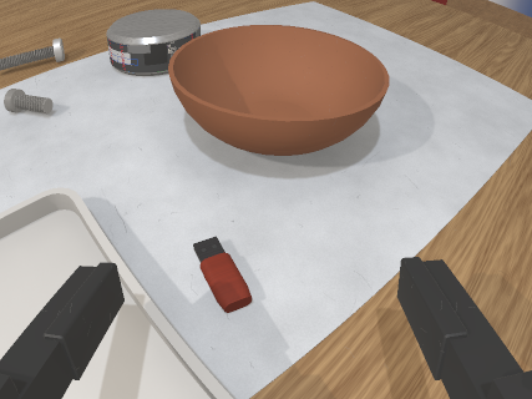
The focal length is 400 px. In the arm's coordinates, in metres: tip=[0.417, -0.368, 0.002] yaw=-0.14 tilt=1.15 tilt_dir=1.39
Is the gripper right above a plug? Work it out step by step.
Plug: at (222, 276)
Spot straight below the gripper: (255, 342)
Gap right in the picture ≈ -0.015 m
Gap up in the picture ≈ 0.027 m
Picture right, in the arm's axes = (cos(yaw), sin(yaw)) = (cos(-0.14), sin(-0.14)) = (0.990, -0.140)
Picture up, in the arm's axes = (-sin(yaw), cos(yaw)) = (0.140, 0.990)
Move = gap right × picture right + gap up × picture up = -0.015 × (0.990, -0.140) + 0.027 × (0.140, 0.990) = (-0.011, 0.029) m
Goal = tip + move = (0.417, -0.368) + (-0.011, 0.029) = (0.406, -0.339) m
Distance to move = √((-0.011)² + 0.029²) = 0.031 m
Lined up (within 0.02 m)? 0.031 ≥ 0.02, so no
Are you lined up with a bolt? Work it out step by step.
Bolt: at (24, 101)
Spot straight below the gripper: (255, 342)
Gap right in the picture ≈ -0.184 m
Gap up in the picture ≈ 0.164 m
Picture right, in the arm's axes = (cos(yaw), sin(yaw)) = (cos(-0.14), sin(-0.14)) = (0.990, -0.140)
Picture up, in the arm's axes = (-sin(yaw), cos(yaw)) = (0.140, 0.990)
Move = gap right × picture right + gap up × picture up = -0.184 × (0.990, -0.140) + 0.164 × (0.140, 0.990) = (-0.159, 0.188) m
Goal = tip + move = (0.417, -0.368) + (-0.159, 0.188) = (0.258, -0.180) m
Distance to move = √((-0.159)² + 0.188²) = 0.246 m
Lined up (within 0.02 m)? 0.246 ≥ 0.02, so no
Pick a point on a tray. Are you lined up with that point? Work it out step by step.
Tray: at (4, 292)
Spot straight below the gripper: (255, 342)
Gap right in the picture ≈ -0.119 m
Gap up in the picture ≈ 0.009 m
Picture right, in the arm's axes = (cos(yaw), sin(yaw)) = (cos(-0.14), sin(-0.14)) = (0.990, -0.140)
Picture up, in the arm's axes = (-sin(yaw), cos(yaw)) = (0.140, 0.990)
Move = gap right × picture right + gap up × picture up = -0.119 × (0.990, -0.140) + 0.009 × (0.140, 0.990) = (-0.117, 0.026) m
Goal = tip + move = (0.417, -0.368) + (-0.117, 0.026) = (0.300, -0.342) m
Distance to move = √((-0.117)² + 0.026²) = 0.120 m
Lined up (within 0.02 m)? 0.120 ≥ 0.02, so no
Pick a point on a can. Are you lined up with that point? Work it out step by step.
Can: at (150, 40)
Spot straight below the gripper: (255, 342)
Gap right in the picture ≈ -0.092 m
Gap up in the picture ≈ 0.225 m
Picture right, in the arm's axes = (cos(yaw), sin(yaw)) = (cos(-0.14), sin(-0.14)) = (0.990, -0.140)
Picture up, in the arm's axes = (-sin(yaw), cos(yaw)) = (0.140, 0.990)
Move = gap right × picture right + gap up × picture up = -0.092 × (0.990, -0.140) + 0.225 × (0.140, 0.990) = (-0.060, 0.236) m
Goal = tip + move = (0.417, -0.368) + (-0.060, 0.236) = (0.357, -0.132) m
Distance to move = √((-0.060)² + 0.236²) = 0.244 m
Lined up (within 0.02 m)? 0.244 ≥ 0.02, so no
